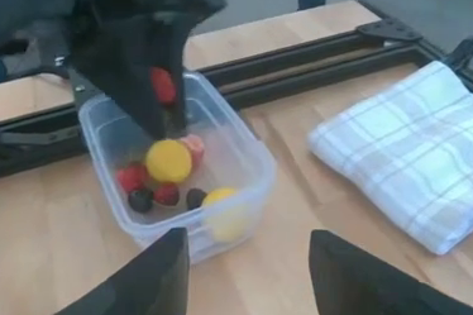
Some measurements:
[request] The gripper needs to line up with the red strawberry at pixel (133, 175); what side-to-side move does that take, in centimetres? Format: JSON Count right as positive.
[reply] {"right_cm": -9.2}
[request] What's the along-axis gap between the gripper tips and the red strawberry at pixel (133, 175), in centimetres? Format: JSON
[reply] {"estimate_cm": 27.4}
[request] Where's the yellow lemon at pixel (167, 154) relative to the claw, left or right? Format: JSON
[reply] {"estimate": "left"}
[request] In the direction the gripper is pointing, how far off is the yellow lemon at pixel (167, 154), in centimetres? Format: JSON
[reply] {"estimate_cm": 27.8}
